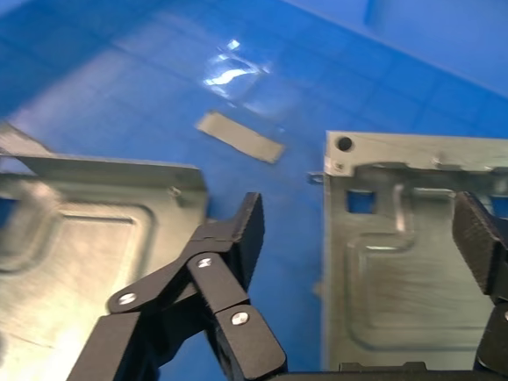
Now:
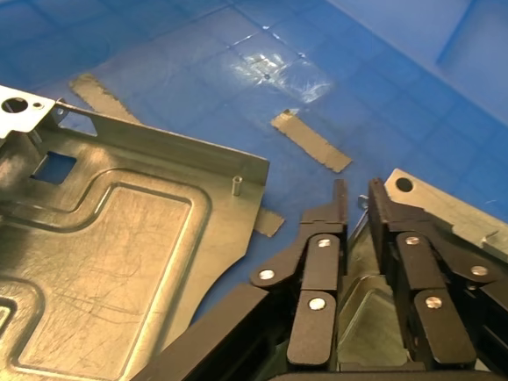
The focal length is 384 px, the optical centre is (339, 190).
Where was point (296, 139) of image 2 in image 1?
[225, 138]
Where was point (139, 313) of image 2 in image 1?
hidden
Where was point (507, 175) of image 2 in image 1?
[453, 124]
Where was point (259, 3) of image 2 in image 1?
[175, 5]
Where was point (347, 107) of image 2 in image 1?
[277, 92]
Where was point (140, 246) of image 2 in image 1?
[86, 274]
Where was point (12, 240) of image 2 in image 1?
out of view
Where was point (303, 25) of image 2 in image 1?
[222, 17]
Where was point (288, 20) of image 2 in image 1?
[207, 16]
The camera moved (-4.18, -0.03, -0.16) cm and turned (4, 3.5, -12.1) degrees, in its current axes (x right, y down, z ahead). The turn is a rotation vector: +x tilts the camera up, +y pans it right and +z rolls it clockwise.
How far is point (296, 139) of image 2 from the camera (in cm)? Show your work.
In image 1: (225, 138)
Lens distortion: small
With the camera's turn undone = (225, 138) rotated by (-4, -3.5, 12.1) degrees = (211, 139)
Shift in x = 211 - 296 = -85 px
Pixels from centre = 211 - 339 = -128 px
Depth = (focal length × move right - pixels from centre × move ahead) / shift = (384 × (-4.18) - (-128) × (-0.16)) / (-85) = (-1605.12 - 20.48) / (-85) = -1625.6 / (-85) = 19.1 cm
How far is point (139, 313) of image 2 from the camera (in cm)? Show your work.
In image 1: hidden, so can't triangulate
Depth by eye ≈ 13.8 cm
